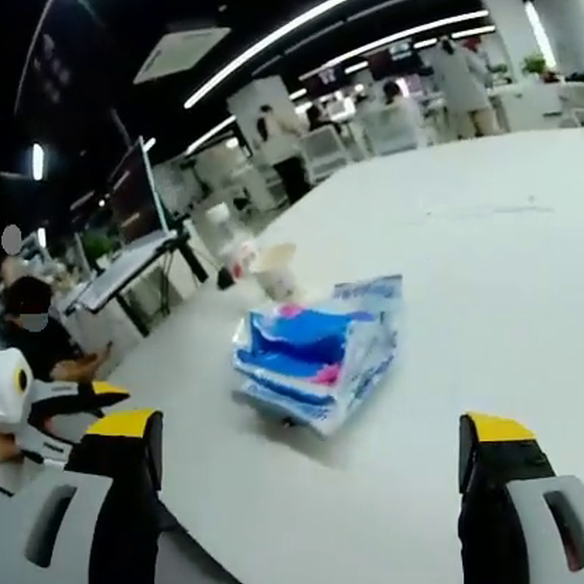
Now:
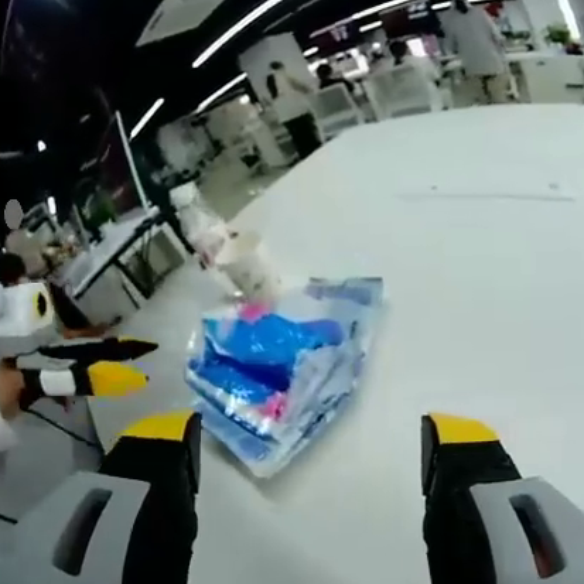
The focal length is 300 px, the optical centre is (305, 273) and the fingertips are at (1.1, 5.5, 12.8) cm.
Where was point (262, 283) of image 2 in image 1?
[293, 290]
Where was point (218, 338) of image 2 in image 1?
[266, 328]
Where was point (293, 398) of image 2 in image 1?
[345, 364]
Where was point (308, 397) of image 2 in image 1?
[356, 365]
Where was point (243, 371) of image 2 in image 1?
[290, 354]
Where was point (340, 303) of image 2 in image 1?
[367, 299]
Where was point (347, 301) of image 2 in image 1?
[373, 297]
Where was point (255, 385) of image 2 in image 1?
[302, 364]
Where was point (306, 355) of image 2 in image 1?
[354, 327]
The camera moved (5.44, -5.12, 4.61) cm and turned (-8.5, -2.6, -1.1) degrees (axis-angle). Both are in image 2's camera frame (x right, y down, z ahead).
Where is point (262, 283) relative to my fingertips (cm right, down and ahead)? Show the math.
Match in image 1: (293, 290)
Lens distortion: small
With the camera's turn undone = (293, 290) rotated by (8.5, 2.6, 1.1) degrees = (307, 245)
Parallax in x = 307 − 262 = 45 px
Pixels from centre = 307 − 305 = 2 px
Depth = (focal length × move right − pixels from centre × move ahead) / parallax = (300 × 5.44 − 2 × 4.61) / 45 = (1632 − 9.22) / 45 = 1622.78 / 45 = 36.1 cm
Right of the camera = (x − centre x) × depth / focal length = (262 − 305) × 36.1 / 300 = -5.2 cm
Down from the camera = (y − centre y) × depth / focal length = (283 − 273) × 36.1 / 300 = 1.2 cm
Offset = (right, down, depth) − fingertips = (-5.2, 1.2, 36.1) − (1.1, 5.5, 12.8) = (-6.3, -4.3, 23.3) cm
Would the fingertips close on that exact spot? no
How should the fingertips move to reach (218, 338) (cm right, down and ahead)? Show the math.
Match in image 1: (266, 328)
Lens distortion: small
With the camera's turn undone = (266, 328) rotated by (8.5, 2.6, 1.1) degrees = (280, 282)
Parallax in x = 280 − 218 = 62 px
Pixels from centre = 280 − 305 = -25 px
Depth = (focal length × move right − pixels from centre × move ahead) / parallax = (300 × 5.44 − (-25) × 4.61) / 62 = (1632 − (-115.25)) / 62 = 1747.25 / 62 = 28.2 cm
Right of the camera ≈ -8.5 cm
Down from the camera ≈ 6.4 cm
Offset = (right, down, depth) − fingertips = (-8.5, 6.4, 28.2) − (1.1, 5.5, 12.8) = (-9.6, 0.9, 15.4) cm
Would the fingertips close on that exact spot? no
